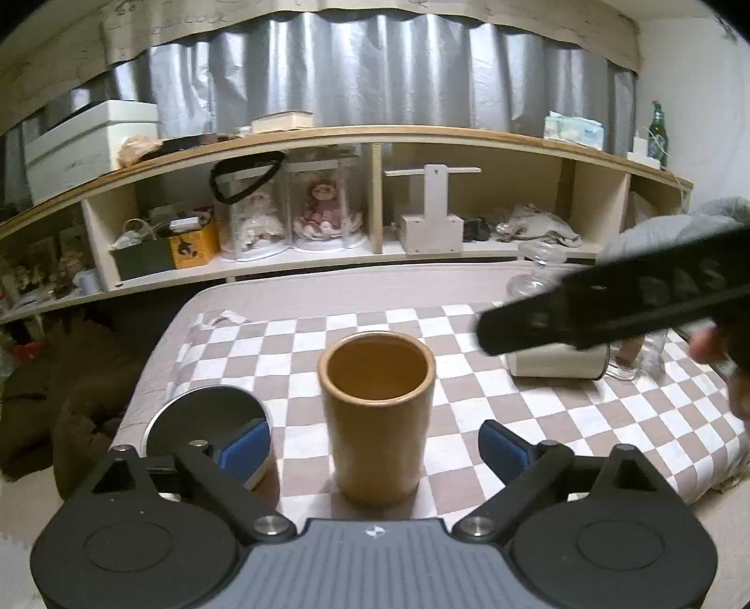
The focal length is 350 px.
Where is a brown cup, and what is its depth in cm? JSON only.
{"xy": [376, 377], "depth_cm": 24.5}
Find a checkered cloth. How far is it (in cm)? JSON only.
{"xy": [280, 367], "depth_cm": 39.3}
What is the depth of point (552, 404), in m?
0.332
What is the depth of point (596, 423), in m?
0.304
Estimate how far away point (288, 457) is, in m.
0.292
